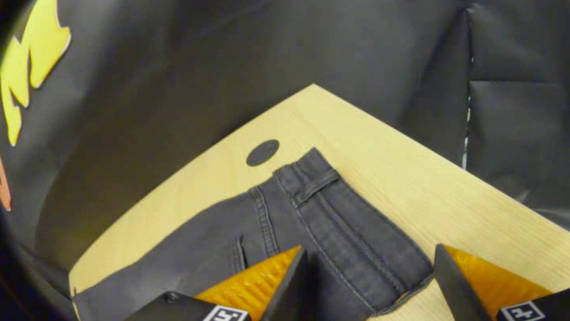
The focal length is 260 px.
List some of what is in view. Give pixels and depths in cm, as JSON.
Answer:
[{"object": "wooden table", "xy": [496, 214], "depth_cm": 10.7}, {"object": "jeans", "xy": [326, 230], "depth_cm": 16.7}]

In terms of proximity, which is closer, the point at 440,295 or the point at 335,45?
the point at 440,295

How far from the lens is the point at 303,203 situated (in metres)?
0.20

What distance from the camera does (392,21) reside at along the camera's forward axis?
0.38 meters

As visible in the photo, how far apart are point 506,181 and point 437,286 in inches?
30.22

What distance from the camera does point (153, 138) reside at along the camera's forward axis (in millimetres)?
424

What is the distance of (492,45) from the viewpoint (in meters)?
0.37

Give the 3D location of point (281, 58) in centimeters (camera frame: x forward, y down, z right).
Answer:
(40.7, -19.3, -1.6)

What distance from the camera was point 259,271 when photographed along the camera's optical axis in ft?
0.41

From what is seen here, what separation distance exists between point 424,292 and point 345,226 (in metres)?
0.07

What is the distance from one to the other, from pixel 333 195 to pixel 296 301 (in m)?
0.10

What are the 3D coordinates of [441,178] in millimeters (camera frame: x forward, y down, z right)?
(149, 15, 104)

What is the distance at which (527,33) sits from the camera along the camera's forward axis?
0.28m

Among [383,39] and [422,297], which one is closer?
[422,297]

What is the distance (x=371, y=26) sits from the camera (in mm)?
391

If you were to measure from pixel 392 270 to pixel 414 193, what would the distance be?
2.47 inches

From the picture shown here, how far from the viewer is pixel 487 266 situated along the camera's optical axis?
3.27 inches

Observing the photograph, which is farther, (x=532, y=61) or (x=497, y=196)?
(x=532, y=61)
